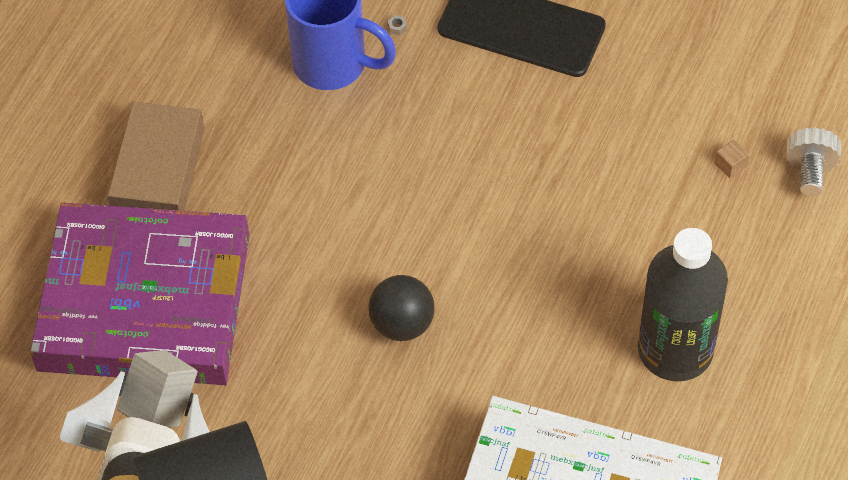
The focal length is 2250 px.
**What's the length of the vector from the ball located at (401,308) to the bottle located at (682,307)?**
24 centimeters

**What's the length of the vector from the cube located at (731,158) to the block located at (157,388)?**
59 centimeters

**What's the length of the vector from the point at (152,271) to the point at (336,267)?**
16 centimeters

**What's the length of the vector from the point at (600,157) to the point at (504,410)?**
30 centimeters

